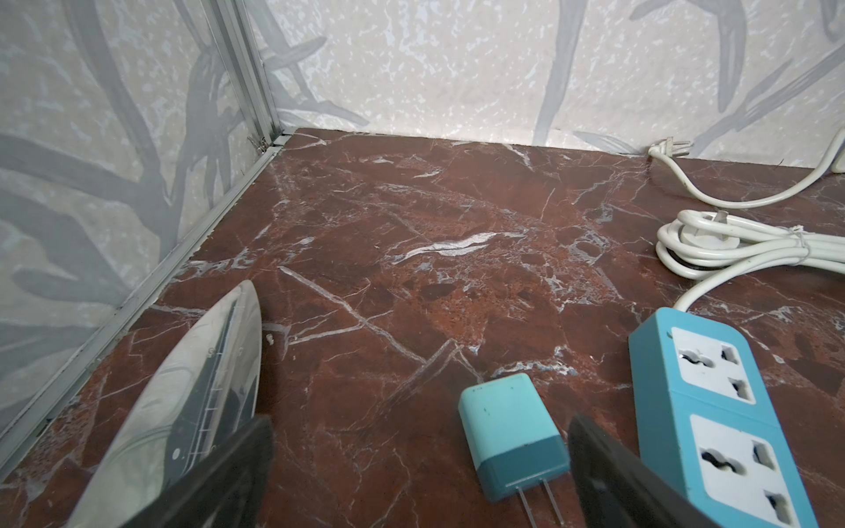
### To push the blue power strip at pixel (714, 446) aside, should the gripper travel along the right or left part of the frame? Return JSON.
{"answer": "right"}

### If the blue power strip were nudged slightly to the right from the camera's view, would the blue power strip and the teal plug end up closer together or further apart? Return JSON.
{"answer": "further apart"}

